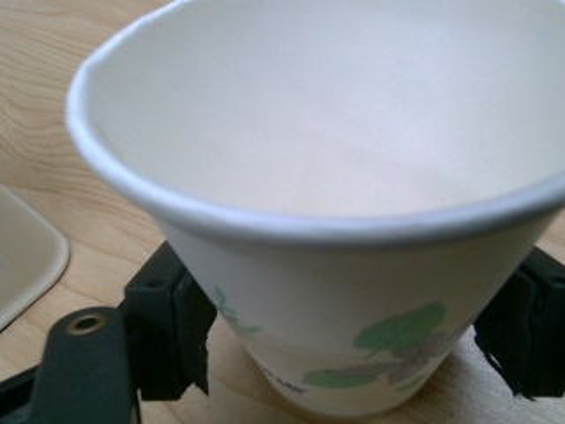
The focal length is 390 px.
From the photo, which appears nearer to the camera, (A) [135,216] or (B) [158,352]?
(B) [158,352]

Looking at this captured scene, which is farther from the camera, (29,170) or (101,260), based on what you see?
(29,170)

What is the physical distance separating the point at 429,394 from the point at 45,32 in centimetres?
29.2

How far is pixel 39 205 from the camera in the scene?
0.158m

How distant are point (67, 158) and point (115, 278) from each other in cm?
7.3

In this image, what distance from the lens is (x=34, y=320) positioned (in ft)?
0.416

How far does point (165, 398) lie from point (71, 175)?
0.410 ft

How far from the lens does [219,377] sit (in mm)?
108

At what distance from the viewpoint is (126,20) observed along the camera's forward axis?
0.807ft

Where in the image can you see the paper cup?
[354, 204]

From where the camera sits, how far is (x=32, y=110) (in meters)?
0.199

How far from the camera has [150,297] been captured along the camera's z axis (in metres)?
0.068

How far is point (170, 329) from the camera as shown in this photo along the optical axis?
2.72 inches

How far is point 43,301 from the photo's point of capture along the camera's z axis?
0.131 meters

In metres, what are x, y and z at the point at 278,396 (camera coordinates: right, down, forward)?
(-0.001, 0.049, 0.103)

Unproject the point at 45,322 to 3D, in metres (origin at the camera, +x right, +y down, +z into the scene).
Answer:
(-0.075, 0.035, 0.126)

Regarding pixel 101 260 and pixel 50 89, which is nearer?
pixel 101 260

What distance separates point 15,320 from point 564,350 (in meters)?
0.150
